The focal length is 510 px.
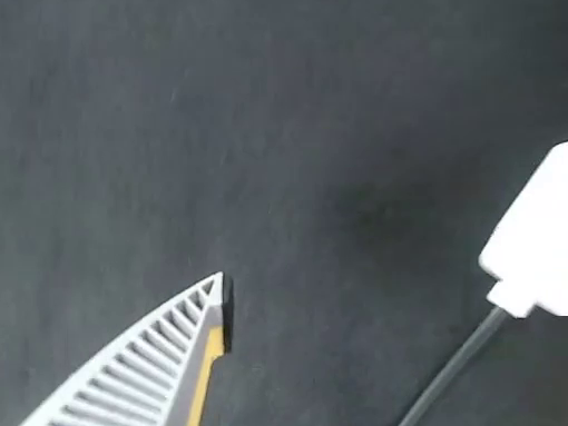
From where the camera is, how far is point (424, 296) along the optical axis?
0.18m

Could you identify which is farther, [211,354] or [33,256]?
[33,256]

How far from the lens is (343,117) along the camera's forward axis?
17.9 centimetres

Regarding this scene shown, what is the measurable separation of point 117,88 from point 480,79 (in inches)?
5.04

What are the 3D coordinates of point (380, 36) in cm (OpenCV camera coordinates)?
(3.3, -6.1, 17.8)

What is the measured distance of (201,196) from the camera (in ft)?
0.60

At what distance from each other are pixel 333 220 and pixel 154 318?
8.9 cm

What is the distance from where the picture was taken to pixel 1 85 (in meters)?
0.19

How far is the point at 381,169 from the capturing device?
0.18 meters

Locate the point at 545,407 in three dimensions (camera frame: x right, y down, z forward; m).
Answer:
(0.089, 0.067, 0.180)

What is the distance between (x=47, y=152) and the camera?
0.19 meters

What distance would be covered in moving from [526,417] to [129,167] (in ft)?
0.54

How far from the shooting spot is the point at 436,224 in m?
0.18

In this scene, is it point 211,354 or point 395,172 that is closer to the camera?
point 211,354

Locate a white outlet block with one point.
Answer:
[562,241]

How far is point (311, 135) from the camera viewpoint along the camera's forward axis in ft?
0.59

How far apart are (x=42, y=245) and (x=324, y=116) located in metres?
0.12
